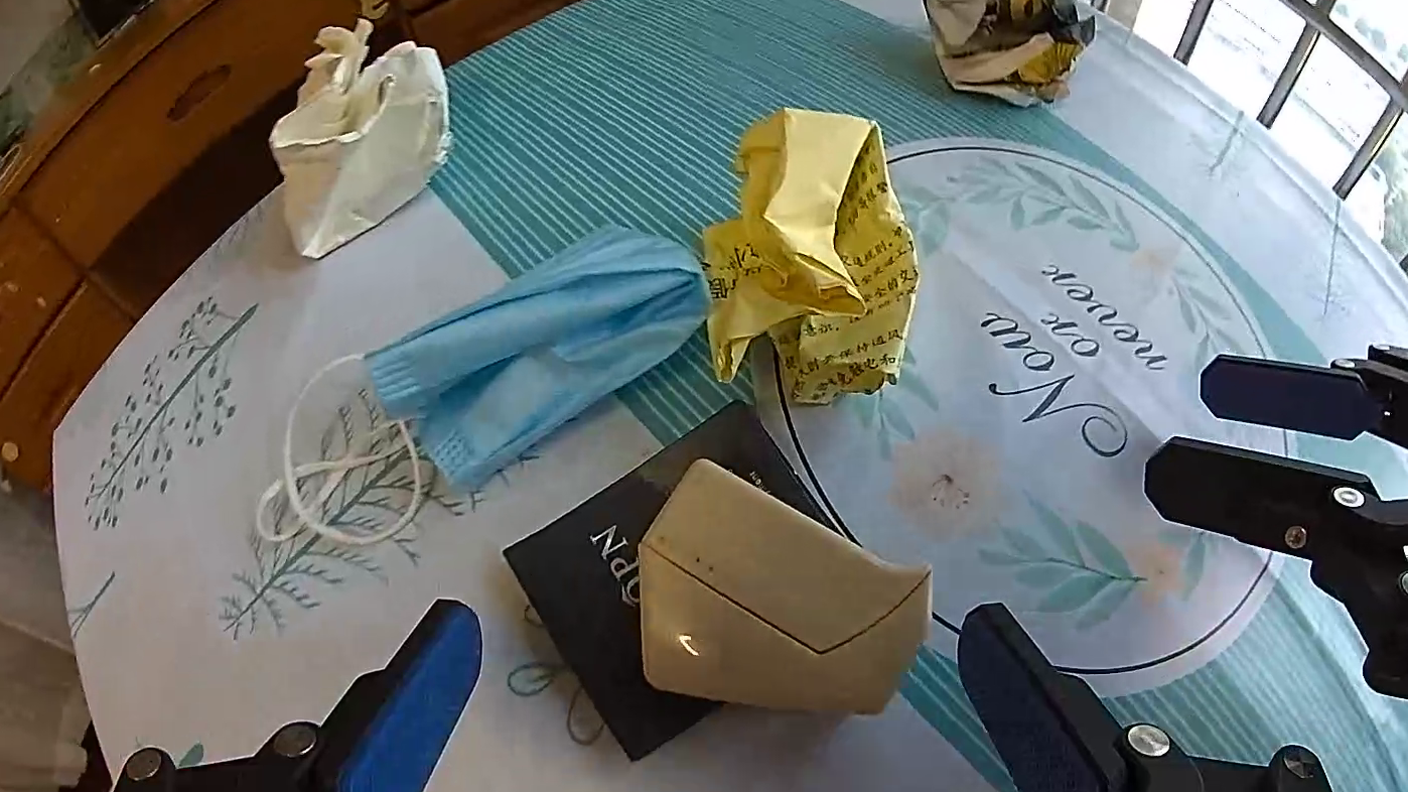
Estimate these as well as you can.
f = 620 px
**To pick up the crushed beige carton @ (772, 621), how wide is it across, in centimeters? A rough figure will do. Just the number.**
4

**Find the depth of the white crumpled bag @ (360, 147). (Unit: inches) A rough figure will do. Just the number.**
7

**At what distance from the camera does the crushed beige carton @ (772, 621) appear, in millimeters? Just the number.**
117

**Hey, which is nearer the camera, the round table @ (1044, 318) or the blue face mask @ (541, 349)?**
blue face mask

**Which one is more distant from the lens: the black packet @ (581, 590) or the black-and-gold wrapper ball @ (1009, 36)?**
black-and-gold wrapper ball

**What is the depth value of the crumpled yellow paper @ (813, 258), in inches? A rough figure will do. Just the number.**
5

